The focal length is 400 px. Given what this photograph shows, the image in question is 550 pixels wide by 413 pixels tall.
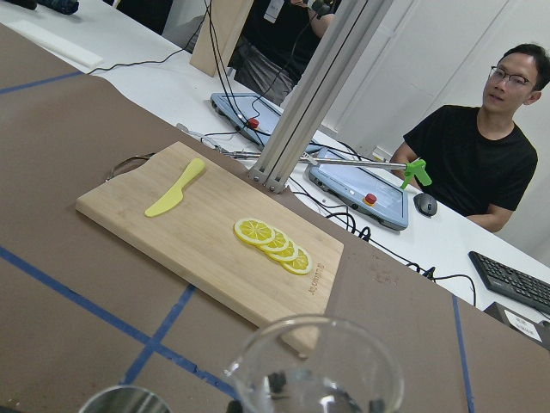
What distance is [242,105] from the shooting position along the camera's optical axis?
1146 mm

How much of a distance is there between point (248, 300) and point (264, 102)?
88.8 centimetres

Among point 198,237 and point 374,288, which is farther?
point 374,288

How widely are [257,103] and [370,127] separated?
59.37 inches

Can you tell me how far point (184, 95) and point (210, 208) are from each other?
2.086 ft

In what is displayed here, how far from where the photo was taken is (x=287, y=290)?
1.683 ft

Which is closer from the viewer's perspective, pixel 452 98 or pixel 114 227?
pixel 114 227

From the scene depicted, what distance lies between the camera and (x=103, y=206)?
0.479 metres

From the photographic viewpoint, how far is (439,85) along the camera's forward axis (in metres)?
2.333

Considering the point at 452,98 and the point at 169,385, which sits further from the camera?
the point at 452,98

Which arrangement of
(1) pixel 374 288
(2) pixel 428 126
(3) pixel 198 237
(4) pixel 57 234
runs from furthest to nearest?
(2) pixel 428 126, (1) pixel 374 288, (3) pixel 198 237, (4) pixel 57 234

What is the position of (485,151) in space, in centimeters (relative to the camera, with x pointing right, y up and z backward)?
(82.2, 21.2, -155.4)

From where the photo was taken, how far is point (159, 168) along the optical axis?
1.923ft

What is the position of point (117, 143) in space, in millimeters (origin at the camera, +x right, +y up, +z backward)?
(-246, 96, -617)

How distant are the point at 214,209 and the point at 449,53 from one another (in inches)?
85.40

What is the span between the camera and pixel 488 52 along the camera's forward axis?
219.1 cm

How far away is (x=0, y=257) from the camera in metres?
0.390

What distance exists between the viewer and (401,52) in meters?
2.313

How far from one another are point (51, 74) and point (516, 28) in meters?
2.306

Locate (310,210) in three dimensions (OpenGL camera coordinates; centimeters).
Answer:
(6.3, -0.9, -71.6)

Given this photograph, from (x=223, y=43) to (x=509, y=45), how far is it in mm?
1730

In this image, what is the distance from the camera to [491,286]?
104.5cm

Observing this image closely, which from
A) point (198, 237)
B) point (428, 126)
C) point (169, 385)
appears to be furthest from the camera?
point (428, 126)
